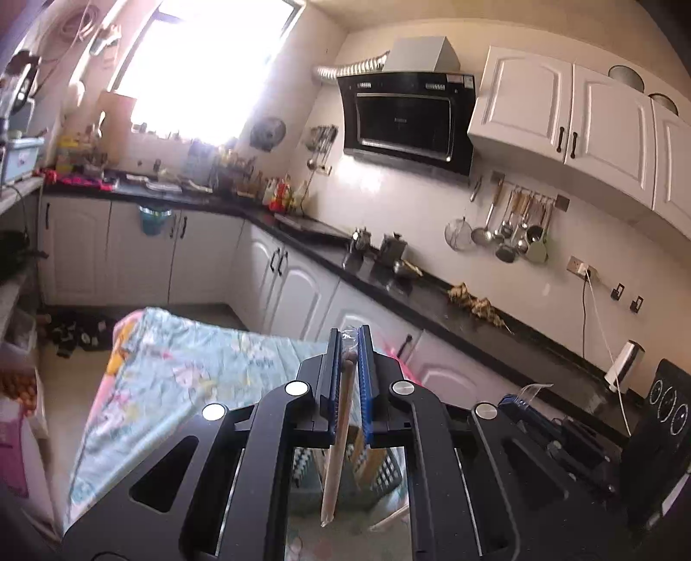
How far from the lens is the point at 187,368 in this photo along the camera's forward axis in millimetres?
458

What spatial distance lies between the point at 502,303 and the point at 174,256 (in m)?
1.733

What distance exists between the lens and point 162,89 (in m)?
1.145

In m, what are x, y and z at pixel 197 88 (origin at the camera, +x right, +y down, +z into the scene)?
(-1.052, -1.327, 1.327)

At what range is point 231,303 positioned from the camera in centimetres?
162.8

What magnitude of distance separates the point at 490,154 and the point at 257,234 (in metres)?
1.308

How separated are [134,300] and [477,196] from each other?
1.953 metres

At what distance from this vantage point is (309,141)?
199.2 cm

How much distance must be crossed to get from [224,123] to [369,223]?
4.335 ft

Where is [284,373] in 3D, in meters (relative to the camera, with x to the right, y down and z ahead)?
(-0.142, 0.229, 0.582)

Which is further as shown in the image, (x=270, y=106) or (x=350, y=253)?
(x=270, y=106)

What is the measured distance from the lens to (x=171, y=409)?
349mm

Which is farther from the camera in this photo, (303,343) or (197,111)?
(197,111)

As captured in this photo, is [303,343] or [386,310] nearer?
[303,343]

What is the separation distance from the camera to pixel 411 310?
0.834 meters

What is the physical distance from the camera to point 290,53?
1627mm

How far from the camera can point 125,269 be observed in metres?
1.054

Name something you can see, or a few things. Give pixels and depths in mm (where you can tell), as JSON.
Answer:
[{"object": "pastel cartoon cloth", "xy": [186, 367], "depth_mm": 461}, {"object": "clear wrapper", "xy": [338, 436]}]
